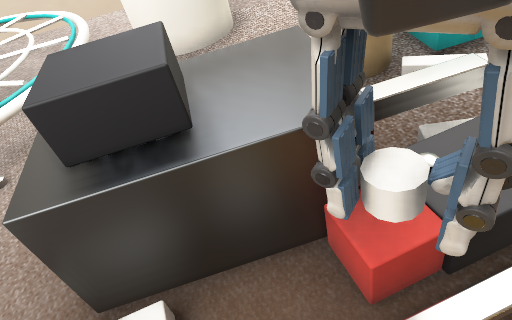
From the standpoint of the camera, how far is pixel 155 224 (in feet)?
0.817

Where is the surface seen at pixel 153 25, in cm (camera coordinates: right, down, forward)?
(-7.6, -10.0, 27.2)

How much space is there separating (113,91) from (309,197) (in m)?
0.151

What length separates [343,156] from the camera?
18.1 centimetres

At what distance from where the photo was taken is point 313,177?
0.200 m

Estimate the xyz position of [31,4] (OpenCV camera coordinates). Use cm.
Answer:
(-101.4, -70.2, 165.1)

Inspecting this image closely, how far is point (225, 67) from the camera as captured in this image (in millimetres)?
308

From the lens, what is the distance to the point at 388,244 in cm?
23.4

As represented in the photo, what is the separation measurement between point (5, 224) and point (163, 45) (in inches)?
5.76

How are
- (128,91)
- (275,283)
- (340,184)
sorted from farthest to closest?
1. (275,283)
2. (128,91)
3. (340,184)

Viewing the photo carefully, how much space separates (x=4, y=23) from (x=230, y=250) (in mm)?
862

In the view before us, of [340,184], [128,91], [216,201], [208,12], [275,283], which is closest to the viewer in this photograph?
[340,184]

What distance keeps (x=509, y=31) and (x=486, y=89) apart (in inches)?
0.82

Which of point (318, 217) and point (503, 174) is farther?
point (318, 217)

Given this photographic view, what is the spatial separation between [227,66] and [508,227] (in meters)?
0.239

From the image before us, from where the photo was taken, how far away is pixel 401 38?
1.724ft

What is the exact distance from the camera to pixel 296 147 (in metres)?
0.236

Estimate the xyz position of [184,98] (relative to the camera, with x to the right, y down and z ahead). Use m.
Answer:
(-0.050, -0.043, 0.254)

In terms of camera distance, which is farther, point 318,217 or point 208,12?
point 208,12

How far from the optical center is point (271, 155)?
9.27 inches

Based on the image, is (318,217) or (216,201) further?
(318,217)

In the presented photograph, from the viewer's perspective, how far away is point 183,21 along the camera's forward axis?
0.607m
